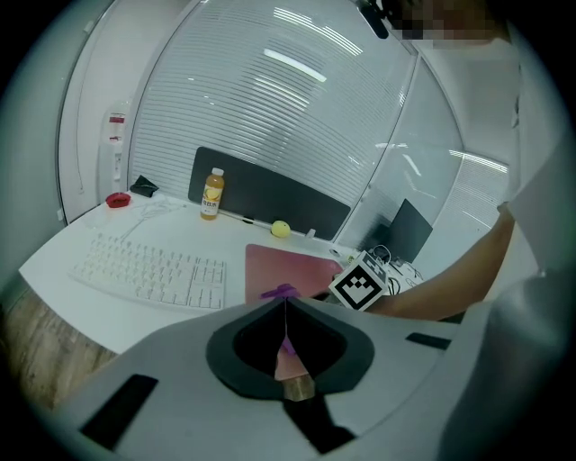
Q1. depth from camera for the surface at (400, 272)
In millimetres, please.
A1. About 900 mm.

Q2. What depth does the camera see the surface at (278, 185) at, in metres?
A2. About 0.572 m.

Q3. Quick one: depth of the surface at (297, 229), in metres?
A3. About 0.708 m.

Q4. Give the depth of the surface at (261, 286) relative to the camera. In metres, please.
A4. About 0.335 m.

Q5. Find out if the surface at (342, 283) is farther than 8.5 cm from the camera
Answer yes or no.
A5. Yes.

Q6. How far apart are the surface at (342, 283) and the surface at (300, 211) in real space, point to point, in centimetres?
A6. About 49.8 cm.

